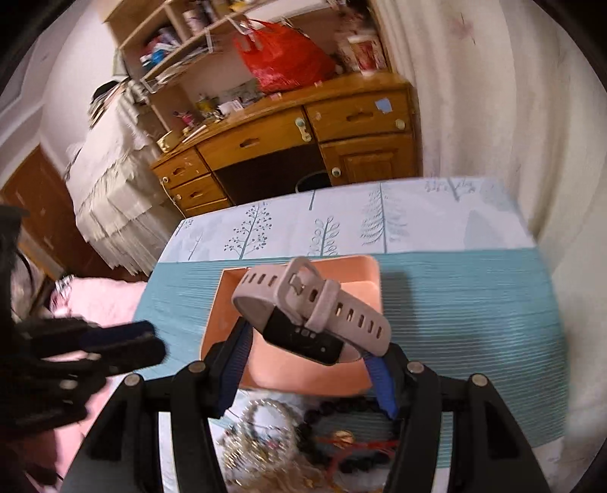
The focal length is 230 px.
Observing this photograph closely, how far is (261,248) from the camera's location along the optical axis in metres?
0.34

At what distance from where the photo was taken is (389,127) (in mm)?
628

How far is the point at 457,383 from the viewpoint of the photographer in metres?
0.07

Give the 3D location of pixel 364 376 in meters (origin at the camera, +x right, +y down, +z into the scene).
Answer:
(0.055, 0.105, 0.188)

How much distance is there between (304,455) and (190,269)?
33.9 cm

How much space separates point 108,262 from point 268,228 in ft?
7.99

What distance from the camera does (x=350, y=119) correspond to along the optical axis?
2.104ft

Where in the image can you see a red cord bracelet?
(364, 446)

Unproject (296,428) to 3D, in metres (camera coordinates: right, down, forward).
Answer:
(-0.007, 0.151, 0.170)

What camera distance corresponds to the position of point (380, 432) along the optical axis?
0.503 ft

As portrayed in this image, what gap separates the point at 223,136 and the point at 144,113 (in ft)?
2.15

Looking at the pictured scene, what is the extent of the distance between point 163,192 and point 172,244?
2.938ft

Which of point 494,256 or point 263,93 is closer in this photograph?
point 494,256

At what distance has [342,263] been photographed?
22.7cm

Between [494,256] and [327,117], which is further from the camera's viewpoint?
[327,117]

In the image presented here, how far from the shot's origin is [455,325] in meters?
0.18

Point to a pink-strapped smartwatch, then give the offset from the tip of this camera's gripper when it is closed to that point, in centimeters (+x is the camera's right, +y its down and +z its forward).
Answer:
(315, 319), offset (0.3, -1.6, -4.9)

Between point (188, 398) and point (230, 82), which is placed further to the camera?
point (230, 82)

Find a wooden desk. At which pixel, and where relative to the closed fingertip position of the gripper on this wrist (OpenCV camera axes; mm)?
[304,140], offset (-3, -458, 608)

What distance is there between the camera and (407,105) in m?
0.55
